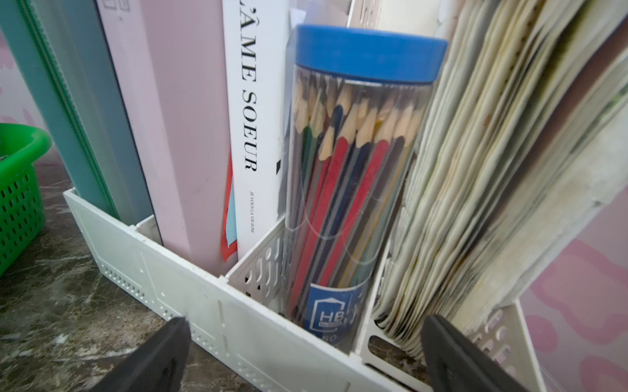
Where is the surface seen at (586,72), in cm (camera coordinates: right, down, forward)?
(10.3, -4.4, 9.6)

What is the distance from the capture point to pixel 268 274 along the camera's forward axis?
7.84 inches

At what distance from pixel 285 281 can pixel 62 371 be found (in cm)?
17.0

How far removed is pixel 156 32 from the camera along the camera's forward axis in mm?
106

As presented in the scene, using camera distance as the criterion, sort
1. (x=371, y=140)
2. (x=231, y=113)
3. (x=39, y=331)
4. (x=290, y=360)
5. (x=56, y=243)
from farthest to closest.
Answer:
1. (x=56, y=243)
2. (x=39, y=331)
3. (x=231, y=113)
4. (x=290, y=360)
5. (x=371, y=140)

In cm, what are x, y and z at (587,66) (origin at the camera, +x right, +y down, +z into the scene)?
(10.3, -4.6, 9.6)

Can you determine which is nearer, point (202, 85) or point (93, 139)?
point (202, 85)

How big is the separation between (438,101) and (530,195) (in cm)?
6.0

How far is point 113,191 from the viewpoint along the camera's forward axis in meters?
0.188

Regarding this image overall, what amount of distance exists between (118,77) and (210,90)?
4.5 centimetres

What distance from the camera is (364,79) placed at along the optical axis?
9.3 cm

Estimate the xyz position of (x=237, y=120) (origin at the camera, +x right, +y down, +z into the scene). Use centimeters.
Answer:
(-5.2, -4.8, 15.9)

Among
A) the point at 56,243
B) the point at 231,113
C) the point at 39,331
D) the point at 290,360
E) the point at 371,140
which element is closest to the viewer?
the point at 371,140

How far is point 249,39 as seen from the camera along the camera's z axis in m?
0.132

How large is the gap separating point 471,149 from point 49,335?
32.0 centimetres

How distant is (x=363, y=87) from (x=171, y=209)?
0.137 m

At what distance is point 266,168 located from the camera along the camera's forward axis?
168 millimetres

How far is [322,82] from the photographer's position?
0.100 metres

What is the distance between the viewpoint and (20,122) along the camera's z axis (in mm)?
362

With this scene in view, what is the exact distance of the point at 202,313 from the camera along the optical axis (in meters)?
0.161

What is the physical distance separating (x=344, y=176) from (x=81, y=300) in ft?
0.851

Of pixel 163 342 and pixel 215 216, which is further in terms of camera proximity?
pixel 215 216

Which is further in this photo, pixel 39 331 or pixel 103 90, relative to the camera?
pixel 39 331
